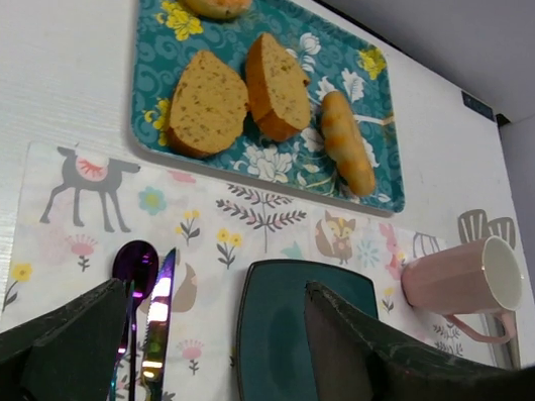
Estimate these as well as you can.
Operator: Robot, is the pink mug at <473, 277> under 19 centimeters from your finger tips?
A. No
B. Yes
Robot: A
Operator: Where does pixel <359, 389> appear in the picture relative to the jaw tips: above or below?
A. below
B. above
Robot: A
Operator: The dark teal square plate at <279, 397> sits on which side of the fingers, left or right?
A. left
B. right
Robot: B
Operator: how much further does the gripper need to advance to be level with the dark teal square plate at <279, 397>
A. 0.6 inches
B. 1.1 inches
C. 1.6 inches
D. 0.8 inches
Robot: C
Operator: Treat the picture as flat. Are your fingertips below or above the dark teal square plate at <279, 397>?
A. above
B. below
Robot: A
